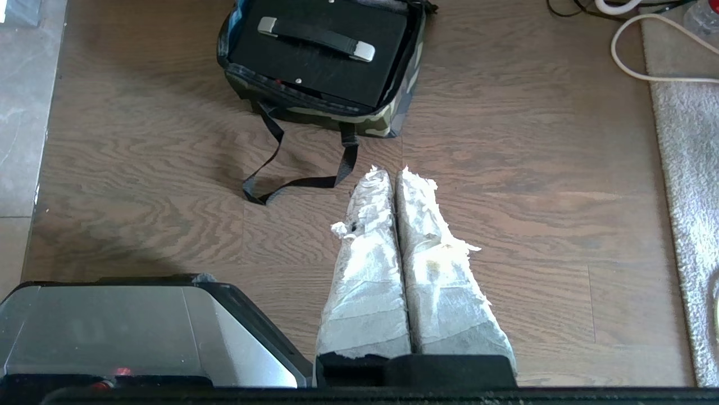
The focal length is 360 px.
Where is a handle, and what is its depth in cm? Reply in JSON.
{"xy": [273, 27], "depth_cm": 57.0}
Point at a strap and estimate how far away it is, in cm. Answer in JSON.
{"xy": [328, 181], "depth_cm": 66.1}
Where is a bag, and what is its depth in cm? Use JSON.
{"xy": [285, 102], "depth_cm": 55.4}
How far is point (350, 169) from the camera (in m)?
0.642
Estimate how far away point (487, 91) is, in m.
0.685
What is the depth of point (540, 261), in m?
0.628
